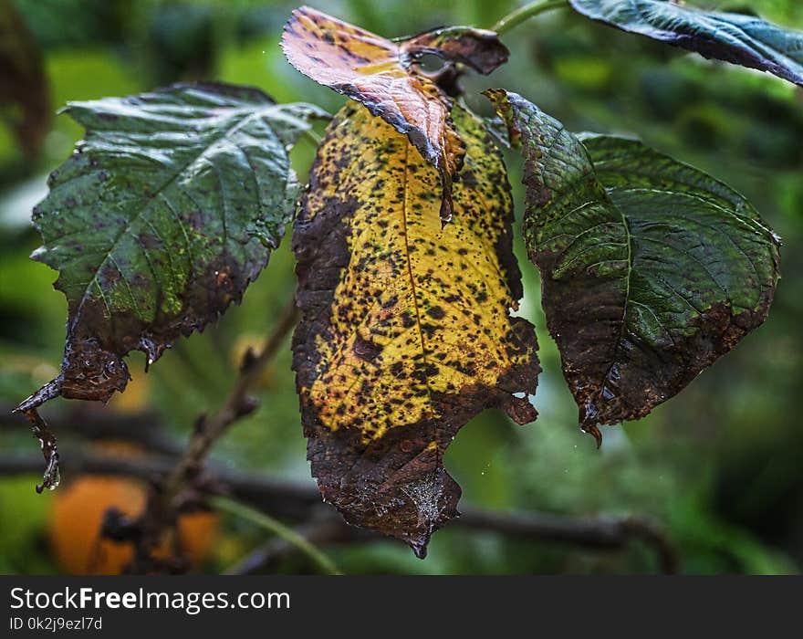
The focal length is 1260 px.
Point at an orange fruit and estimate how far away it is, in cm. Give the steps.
Location: (88, 520)
Edges: (48, 522), (214, 535)
Apparent span = √((214 - 48)² + (535 - 522)²) = 167 px
Real span ≈ 6.4 cm
Depth = focal length · real span / apparent span = 1260 · 6.4 / 167 = 48.3 cm
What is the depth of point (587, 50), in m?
0.53
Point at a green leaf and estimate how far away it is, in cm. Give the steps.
Location: (635, 263)
Edges: (512, 93), (695, 375)
Apparent span = √((695 - 512)² + (375 - 93)²) = 336 px
Real span ≈ 6.2 cm
Depth = focal length · real span / apparent span = 1260 · 6.2 / 336 = 23.2 cm
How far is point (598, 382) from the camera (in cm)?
22.8
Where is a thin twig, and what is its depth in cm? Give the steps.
Location: (203, 444)
Edges: (132, 570), (294, 298)
Apparent span = √((294 - 132)² + (570 - 298)²) = 317 px
Real span ≈ 8.1 cm
Depth = focal length · real span / apparent span = 1260 · 8.1 / 317 = 32.2 cm
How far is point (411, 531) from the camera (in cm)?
22.8
